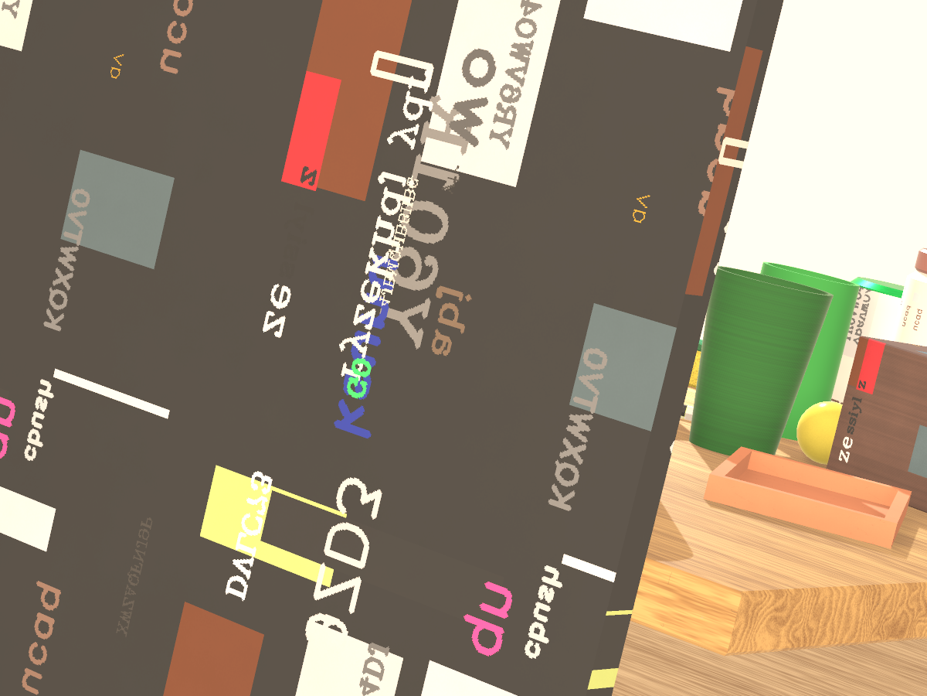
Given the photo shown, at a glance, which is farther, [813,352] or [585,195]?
[813,352]

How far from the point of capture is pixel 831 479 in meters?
1.629

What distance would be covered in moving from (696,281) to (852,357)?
82.1 cm

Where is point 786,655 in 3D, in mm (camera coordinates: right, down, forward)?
(534, 507, 4633)

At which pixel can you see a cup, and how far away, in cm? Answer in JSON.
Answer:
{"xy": [753, 359], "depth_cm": 169.0}

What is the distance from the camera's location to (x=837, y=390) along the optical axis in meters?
1.932

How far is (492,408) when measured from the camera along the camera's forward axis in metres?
1.170

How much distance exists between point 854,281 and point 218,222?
77.8 cm

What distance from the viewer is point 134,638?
1.278 meters

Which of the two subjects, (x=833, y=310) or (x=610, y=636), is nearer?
(x=610, y=636)

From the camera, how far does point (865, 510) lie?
5.194ft

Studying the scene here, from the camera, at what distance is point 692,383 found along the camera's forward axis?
204.2 centimetres

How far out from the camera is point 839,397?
1.929 metres

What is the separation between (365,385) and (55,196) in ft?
0.677

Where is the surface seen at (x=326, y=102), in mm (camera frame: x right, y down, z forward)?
(-60, -107, 1228)

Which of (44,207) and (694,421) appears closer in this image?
(44,207)

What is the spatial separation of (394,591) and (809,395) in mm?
719

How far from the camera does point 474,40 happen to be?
118.3cm
